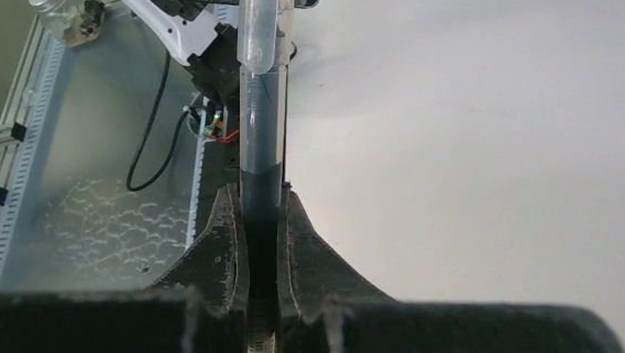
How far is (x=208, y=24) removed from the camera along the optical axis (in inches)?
20.14

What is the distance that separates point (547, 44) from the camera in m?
0.558

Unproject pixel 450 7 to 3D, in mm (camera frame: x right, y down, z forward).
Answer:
(178, -221, 619)

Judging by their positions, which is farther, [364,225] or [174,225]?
[174,225]

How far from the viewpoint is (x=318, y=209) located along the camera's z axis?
573mm

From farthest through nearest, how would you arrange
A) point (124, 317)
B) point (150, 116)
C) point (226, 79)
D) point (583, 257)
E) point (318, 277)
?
point (150, 116)
point (226, 79)
point (583, 257)
point (318, 277)
point (124, 317)

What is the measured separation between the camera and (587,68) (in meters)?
0.533

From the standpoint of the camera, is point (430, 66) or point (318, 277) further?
point (430, 66)

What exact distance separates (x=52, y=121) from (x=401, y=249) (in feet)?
2.098

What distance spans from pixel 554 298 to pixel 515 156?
14.6 cm

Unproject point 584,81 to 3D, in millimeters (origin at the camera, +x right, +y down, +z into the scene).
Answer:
(291, -103, 529)

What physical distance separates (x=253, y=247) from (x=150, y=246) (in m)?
0.574

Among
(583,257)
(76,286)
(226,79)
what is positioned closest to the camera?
(583,257)

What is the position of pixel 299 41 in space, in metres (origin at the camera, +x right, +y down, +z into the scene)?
(-0.020, -0.197, 0.680)

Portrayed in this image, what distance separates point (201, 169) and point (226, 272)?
1.904ft

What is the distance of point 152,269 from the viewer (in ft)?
2.004

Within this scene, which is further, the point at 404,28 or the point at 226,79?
the point at 404,28

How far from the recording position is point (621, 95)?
1.678 feet

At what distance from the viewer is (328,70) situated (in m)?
0.643

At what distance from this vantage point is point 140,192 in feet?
2.186

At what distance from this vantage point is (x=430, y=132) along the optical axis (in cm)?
56.5

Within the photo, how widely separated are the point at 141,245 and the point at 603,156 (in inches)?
21.66

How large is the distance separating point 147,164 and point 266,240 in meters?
0.629
